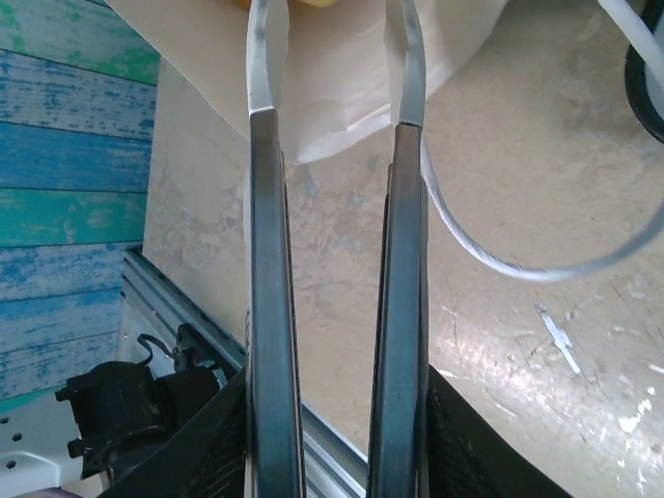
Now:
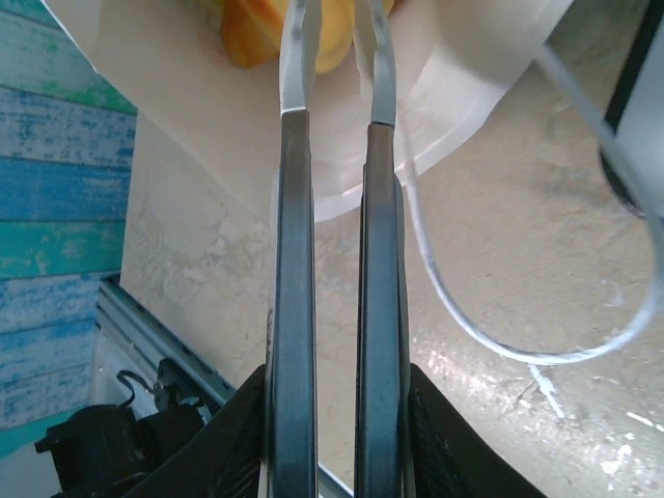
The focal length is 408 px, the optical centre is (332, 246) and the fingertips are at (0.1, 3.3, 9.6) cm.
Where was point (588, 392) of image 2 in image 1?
[607, 345]
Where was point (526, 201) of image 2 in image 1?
[544, 142]
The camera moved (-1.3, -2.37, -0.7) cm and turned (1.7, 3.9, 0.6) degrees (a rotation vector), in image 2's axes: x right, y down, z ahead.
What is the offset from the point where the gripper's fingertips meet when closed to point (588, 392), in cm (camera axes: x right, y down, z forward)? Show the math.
Same point in image 1: (607, 345)
Lens distortion: small
With the camera's turn undone = (607, 345) rotated by (-1.7, -3.9, -0.6) degrees = (571, 351)
Disparity in y = 351 − 392 = -41 px
Pixels from centre = 351 − 246 = 105 px
Depth = (focal length × move down − pixels from centre × move ahead) / disparity = (408 × (-2.37) − 105 × (-0.7)) / (-41) = (-966.96 − (-73.5)) / (-41) = -893.46 / (-41) = 21.8 cm
Right of the camera ≈ 13.9 cm
Down from the camera ≈ 7.9 cm
From the fingertips = (right, down, depth) − fingertips = (13.9, 7.9, 21.8) − (0.1, 3.3, 9.6) = (13.8, 4.6, 12.2) cm
Between the fingers? no
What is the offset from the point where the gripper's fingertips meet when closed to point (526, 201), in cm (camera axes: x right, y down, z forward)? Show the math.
Same point in image 1: (544, 142)
Lens distortion: small
With the camera's turn undone = (544, 142) rotated by (-1.7, -3.9, -0.6) degrees = (508, 156)
Disparity in y = 156 − 201 = -45 px
Pixels from centre = 156 − 246 = -90 px
Depth = (focal length × move down − pixels from centre × move ahead) / disparity = (408 × (-2.37) − (-90) × (-0.7)) / (-45) = (-966.96 − 63) / (-45) = -1029.96 / (-45) = 22.9 cm
Right of the camera = (x − centre x) × depth / focal length = (526 − 332) × 22.9 / 408 = 10.9 cm
Down from the camera = (y − centre y) × depth / focal length = (201 − 246) × 22.9 / 408 = -2.5 cm
From the fingertips = (right, down, depth) − fingertips = (10.9, -2.5, 22.9) − (0.1, 3.3, 9.6) = (10.8, -5.8, 13.3) cm
Between the fingers? no
